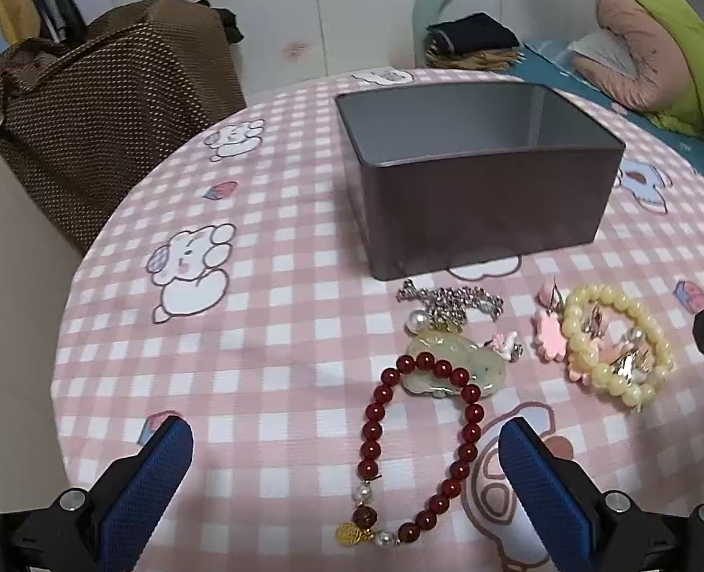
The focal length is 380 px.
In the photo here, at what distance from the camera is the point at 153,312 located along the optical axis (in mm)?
200

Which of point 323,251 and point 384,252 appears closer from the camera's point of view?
point 384,252

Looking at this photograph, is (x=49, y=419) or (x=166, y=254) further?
(x=49, y=419)

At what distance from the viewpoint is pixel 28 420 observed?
0.507 meters

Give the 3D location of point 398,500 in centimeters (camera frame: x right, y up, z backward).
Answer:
(1.8, -7.8, -12.4)

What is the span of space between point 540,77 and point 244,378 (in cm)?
148.1

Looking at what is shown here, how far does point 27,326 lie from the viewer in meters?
0.584

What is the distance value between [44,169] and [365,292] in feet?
2.945

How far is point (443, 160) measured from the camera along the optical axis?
0.148 metres

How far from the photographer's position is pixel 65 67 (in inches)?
20.07

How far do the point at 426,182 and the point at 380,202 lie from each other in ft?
0.071

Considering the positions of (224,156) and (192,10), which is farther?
(192,10)

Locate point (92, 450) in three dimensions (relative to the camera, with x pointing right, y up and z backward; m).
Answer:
(-0.128, -0.079, -0.143)

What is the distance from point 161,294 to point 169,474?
145mm

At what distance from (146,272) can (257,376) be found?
0.396 feet

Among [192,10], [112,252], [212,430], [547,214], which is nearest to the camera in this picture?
[212,430]

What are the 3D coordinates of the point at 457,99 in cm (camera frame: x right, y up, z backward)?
(6.7, 12.0, -21.7)

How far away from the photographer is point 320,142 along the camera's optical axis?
0.308m

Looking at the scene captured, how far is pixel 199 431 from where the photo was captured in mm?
149

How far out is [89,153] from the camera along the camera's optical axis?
0.653 meters

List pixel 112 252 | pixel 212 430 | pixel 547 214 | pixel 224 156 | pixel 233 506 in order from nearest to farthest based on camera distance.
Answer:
1. pixel 233 506
2. pixel 212 430
3. pixel 547 214
4. pixel 112 252
5. pixel 224 156

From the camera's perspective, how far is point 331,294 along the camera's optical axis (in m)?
0.195

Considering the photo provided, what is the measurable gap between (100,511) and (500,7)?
1.865 metres
